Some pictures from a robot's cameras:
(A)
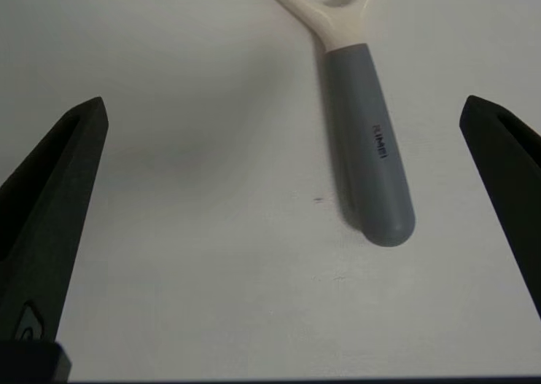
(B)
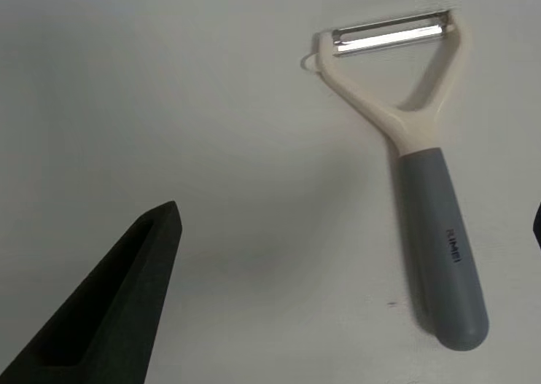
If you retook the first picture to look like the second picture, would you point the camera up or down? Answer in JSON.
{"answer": "up"}
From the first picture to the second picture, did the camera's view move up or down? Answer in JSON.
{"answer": "up"}
